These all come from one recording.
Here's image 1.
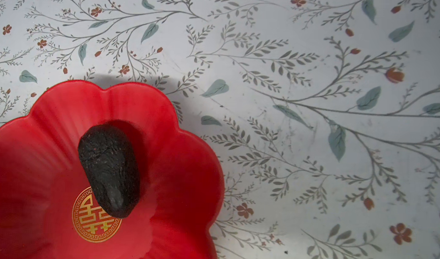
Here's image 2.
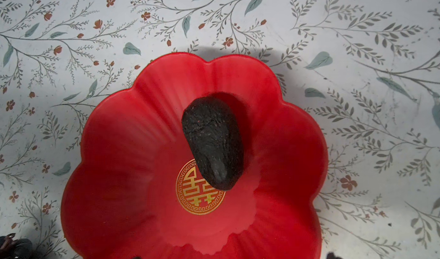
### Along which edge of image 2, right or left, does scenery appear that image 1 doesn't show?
left

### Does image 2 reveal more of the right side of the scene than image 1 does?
no

